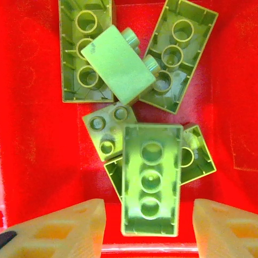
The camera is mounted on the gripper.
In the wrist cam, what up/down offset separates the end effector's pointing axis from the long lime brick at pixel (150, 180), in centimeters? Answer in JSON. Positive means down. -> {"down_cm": -0.7}
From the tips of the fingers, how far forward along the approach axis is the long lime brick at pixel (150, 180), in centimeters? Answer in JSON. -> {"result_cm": 1.1}
